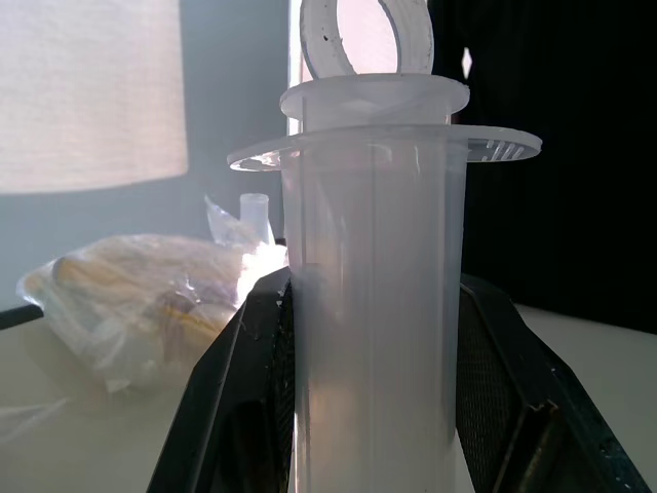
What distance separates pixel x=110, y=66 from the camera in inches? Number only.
23.4
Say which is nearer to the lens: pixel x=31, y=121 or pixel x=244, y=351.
pixel x=244, y=351
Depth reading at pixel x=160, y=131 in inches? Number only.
27.7
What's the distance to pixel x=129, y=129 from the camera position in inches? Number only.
25.7
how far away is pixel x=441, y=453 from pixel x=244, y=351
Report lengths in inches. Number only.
1.9
